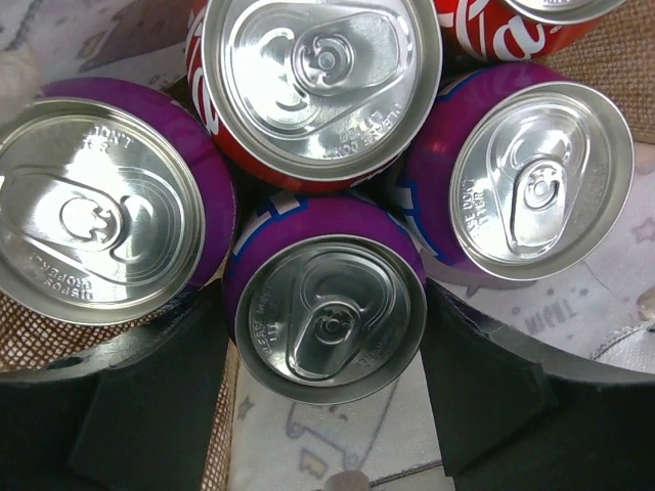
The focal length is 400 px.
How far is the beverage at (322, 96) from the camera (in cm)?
9.6
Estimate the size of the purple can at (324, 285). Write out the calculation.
Actual size ≈ 6.0 cm
Edges: (324, 195), (324, 403)
Size in pixels = 403 - 195 = 208 px
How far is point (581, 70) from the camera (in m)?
0.131
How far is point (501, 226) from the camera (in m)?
0.109
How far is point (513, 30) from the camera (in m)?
0.097
